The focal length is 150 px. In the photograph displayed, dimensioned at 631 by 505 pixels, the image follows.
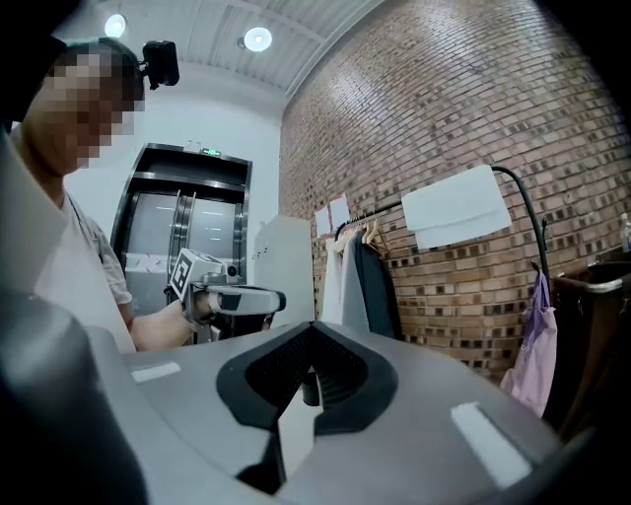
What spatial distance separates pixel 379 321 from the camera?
53.1 cm

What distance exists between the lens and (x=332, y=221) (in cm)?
140.5

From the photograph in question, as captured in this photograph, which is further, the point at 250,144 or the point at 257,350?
the point at 250,144

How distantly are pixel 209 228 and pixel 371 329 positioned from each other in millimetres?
2495

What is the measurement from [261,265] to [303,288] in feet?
1.949

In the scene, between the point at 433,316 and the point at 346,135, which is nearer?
the point at 433,316

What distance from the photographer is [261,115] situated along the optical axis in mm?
2761

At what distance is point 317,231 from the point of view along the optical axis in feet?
5.211

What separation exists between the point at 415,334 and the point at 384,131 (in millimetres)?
1487

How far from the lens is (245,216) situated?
2.265 meters

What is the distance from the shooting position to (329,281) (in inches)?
28.32

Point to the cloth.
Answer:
(457, 209)

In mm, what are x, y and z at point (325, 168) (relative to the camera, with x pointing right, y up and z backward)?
(125, 908, -1536)

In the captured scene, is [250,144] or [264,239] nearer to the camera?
[264,239]

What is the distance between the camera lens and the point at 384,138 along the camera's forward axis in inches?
37.48

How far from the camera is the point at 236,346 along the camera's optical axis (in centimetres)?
6.7

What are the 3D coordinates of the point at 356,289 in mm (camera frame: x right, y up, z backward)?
(173, -166, -593)

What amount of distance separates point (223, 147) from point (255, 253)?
2.121 m
